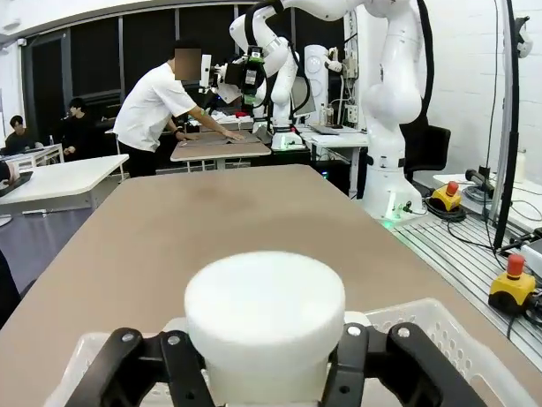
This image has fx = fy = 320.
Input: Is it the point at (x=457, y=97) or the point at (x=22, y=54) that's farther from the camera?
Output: the point at (x=22, y=54)
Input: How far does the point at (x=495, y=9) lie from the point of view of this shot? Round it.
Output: 192cm
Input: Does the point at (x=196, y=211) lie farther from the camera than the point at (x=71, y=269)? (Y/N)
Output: Y
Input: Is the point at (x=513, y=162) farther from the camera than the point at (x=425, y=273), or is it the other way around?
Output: the point at (x=513, y=162)
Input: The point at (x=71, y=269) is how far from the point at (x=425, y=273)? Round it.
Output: 53cm
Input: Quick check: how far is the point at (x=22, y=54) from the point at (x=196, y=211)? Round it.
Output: 518cm
